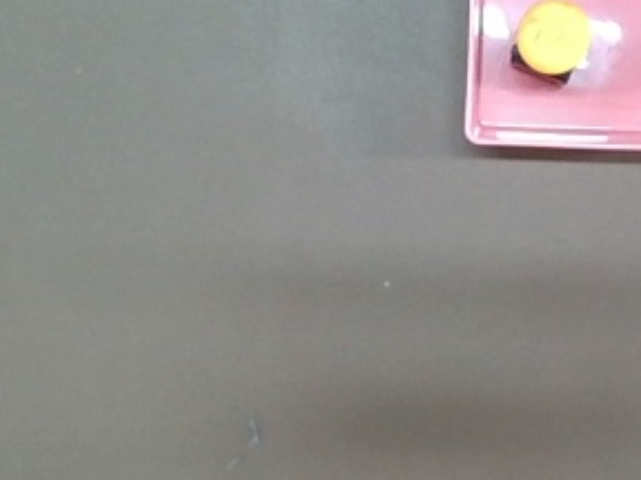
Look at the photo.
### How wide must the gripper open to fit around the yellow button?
Approximately 3.8 centimetres

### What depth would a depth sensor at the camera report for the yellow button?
Approximately 45.6 centimetres

